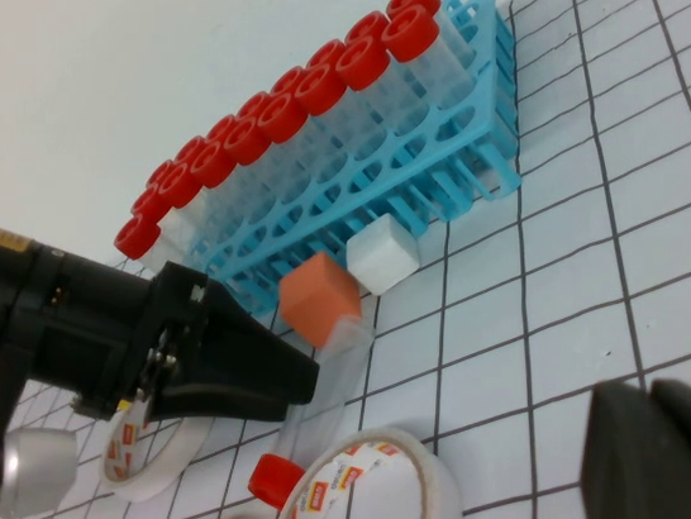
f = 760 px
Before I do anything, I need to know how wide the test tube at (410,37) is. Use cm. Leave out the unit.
2
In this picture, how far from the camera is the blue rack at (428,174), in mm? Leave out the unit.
417
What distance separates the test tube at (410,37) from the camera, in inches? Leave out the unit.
16
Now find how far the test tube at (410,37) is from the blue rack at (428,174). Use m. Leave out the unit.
0.07
